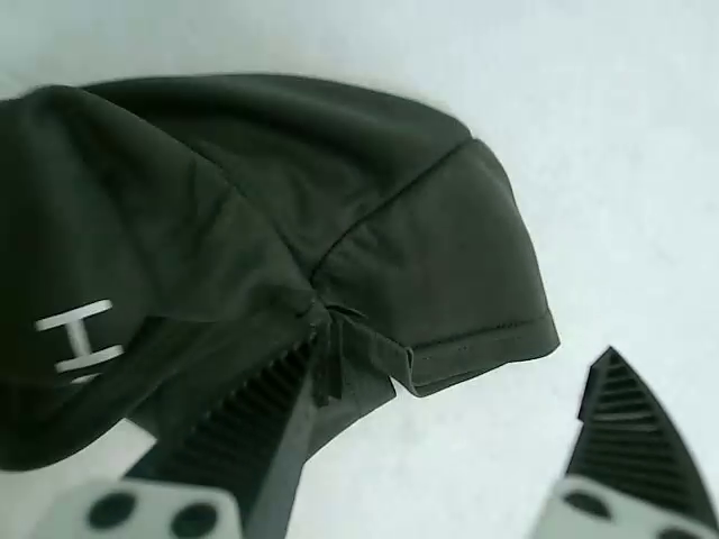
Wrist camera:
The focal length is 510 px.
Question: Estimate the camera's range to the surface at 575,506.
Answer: About 7.4 centimetres.

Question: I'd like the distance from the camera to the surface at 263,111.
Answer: About 19.2 centimetres.

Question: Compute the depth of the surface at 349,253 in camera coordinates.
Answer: About 20.1 centimetres.

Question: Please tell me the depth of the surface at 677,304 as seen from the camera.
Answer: About 24.7 centimetres.

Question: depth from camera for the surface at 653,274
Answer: About 24.4 centimetres.

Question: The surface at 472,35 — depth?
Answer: About 22.6 centimetres.

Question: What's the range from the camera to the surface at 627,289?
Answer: About 24.3 centimetres.

